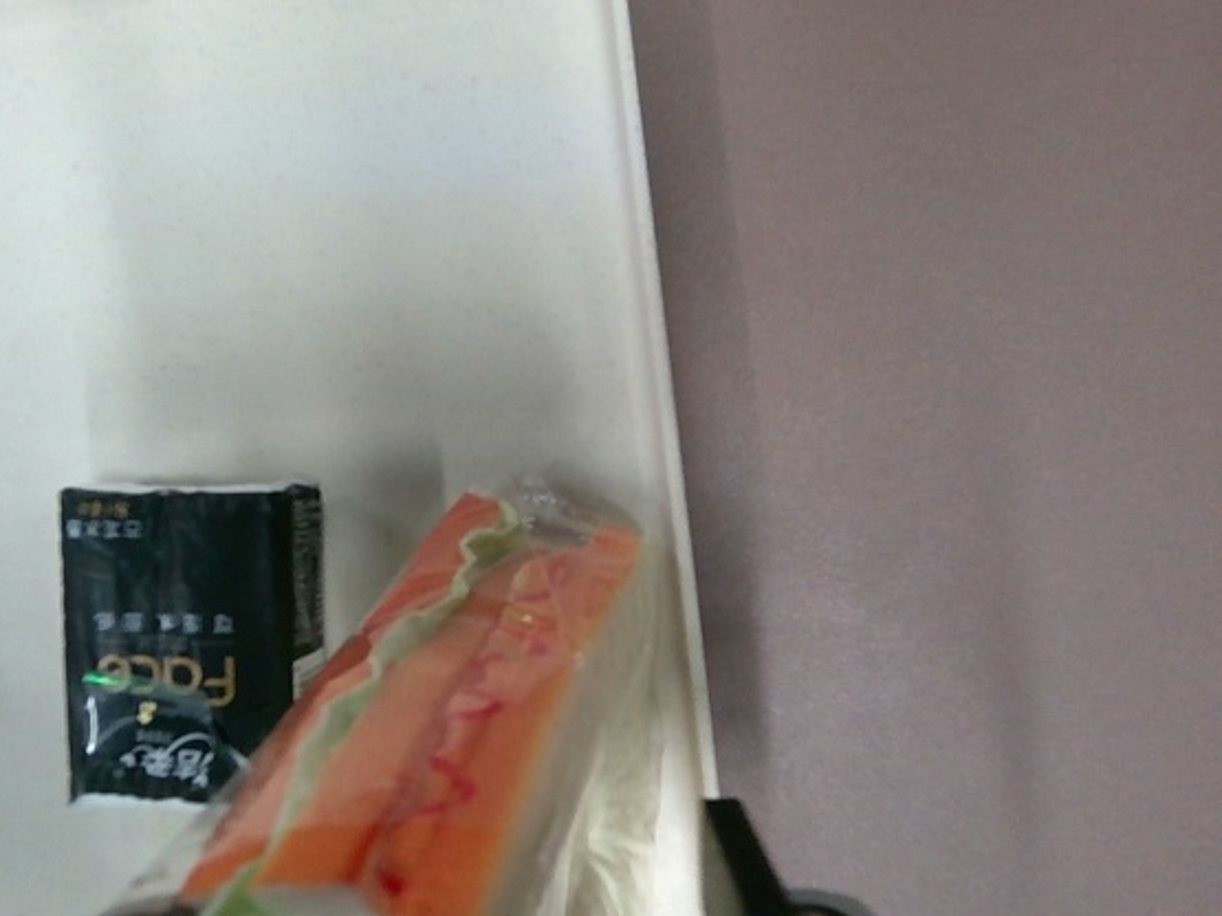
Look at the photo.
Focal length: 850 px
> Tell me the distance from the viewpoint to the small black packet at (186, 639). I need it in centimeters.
~18.4 cm.
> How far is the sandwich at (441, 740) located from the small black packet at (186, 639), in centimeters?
~8.8 cm.
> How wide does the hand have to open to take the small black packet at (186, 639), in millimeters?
~55 mm.
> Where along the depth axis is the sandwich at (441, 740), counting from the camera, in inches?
~4.8 in.
